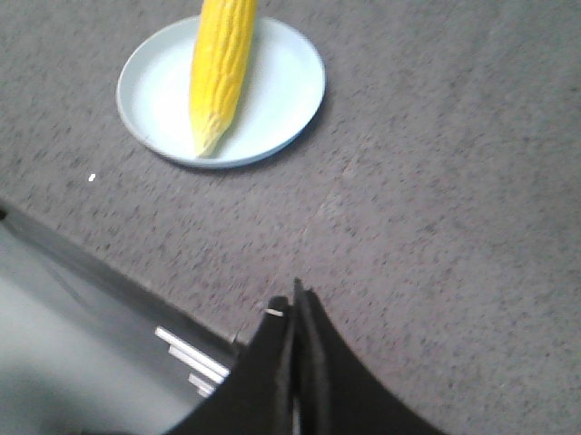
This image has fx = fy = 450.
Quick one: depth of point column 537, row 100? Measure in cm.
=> Roughly 42.3 cm.
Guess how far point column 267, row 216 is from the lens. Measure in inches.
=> Roughly 14.0 in.
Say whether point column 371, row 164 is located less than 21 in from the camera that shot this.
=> Yes.
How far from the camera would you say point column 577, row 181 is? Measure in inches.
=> Maybe 14.7 in.
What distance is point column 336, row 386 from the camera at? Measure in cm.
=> Estimated at 7.3 cm.
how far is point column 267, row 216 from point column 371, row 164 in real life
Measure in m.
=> Looks like 0.102 m.
